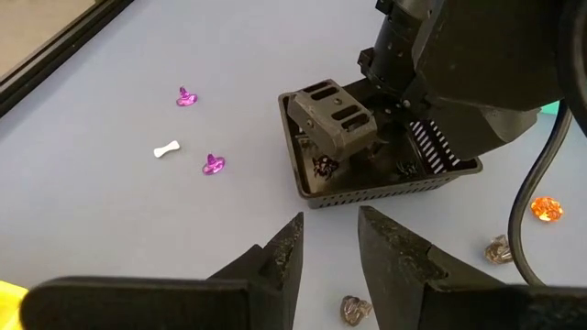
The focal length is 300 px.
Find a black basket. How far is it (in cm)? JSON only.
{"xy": [368, 178], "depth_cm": 29.3}
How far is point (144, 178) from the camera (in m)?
0.287
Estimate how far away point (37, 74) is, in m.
0.344
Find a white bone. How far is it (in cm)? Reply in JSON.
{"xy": [160, 151], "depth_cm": 30.0}
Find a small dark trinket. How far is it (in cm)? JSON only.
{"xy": [321, 168], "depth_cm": 29.5}
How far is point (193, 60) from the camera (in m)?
0.380
